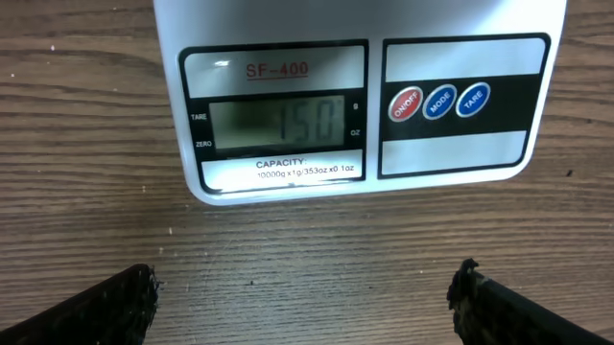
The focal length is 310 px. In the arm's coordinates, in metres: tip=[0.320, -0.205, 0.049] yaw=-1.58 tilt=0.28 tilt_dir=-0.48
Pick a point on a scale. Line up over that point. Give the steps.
Scale: at (343, 96)
Going straight down, the gripper lands at: (291, 218)
Error right in the picture: about 0.019 m
Error up in the picture: about 0.057 m
Picture right, in the arm's axes = (cos(yaw), sin(yaw)) = (cos(-1.58), sin(-1.58)) = (-0.009, -1.000)
Picture up, in the arm's axes = (-sin(yaw), cos(yaw)) = (1.000, -0.009)
Move = error right * picture right + error up * picture up = 0.019 * (-0.009, -1.000) + 0.057 * (1.000, -0.009) = (0.057, -0.020) m
Target = tip + move = (0.320, -0.205) + (0.057, -0.020) = (0.377, -0.225) m
Distance to move = sqrt(0.057^2 + (-0.020)^2) = 0.060 m
Lined up to begin with (within 0.02 m)? 0.060 >= 0.02, so no
